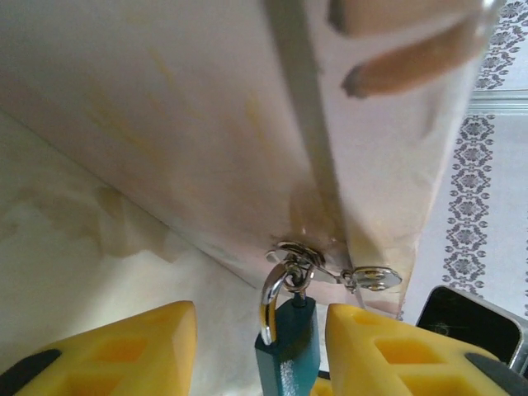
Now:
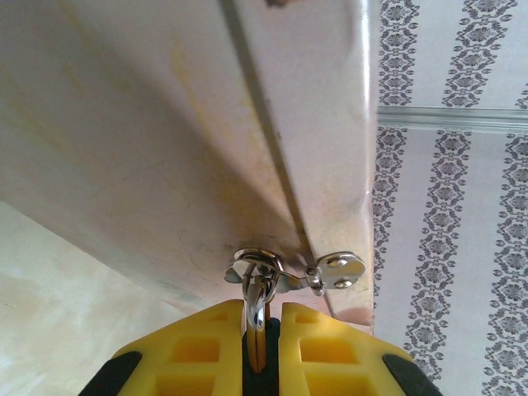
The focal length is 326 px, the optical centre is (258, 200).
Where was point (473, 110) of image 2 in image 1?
[497, 91]
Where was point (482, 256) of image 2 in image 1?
[514, 244]
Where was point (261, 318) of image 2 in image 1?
moved
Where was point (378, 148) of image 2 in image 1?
hidden
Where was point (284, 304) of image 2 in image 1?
moved
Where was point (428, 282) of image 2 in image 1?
[458, 274]
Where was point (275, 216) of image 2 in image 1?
moved
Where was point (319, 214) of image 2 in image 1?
moved
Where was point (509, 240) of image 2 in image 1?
out of view
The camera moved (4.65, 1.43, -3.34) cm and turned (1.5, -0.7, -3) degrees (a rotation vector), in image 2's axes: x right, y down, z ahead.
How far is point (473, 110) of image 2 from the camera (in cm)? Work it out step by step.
Match in image 1: (497, 91)
Lens distortion: small
Corrected for the turn = (497, 91) rotated by (-1.5, 0.7, 3) degrees = (506, 112)
Shift in x = 506 - 473 = 33 px
Pixels from centre = 506 - 258 = 248 px
Depth = (focal length * move right - pixels from centre * move ahead) / shift = (326 * 4.65 - 248 * (-3.34)) / 33 = (1515.9 - (-828.32)) / 33 = 2344.22 / 33 = 71.0 cm
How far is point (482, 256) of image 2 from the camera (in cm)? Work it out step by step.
Match in image 1: (514, 244)
Lens distortion: small
Corrected for the turn = (514, 244) rotated by (-1.5, 0.7, 3) degrees = (519, 267)
Shift in x = 519 - 482 = 37 px
Pixels from centre = 519 - 258 = 261 px
Depth = (focal length * move right - pixels from centre * move ahead) / shift = (326 * 4.65 - 261 * (-3.34)) / 37 = (1515.9 - (-871.74)) / 37 = 2387.64 / 37 = 64.5 cm
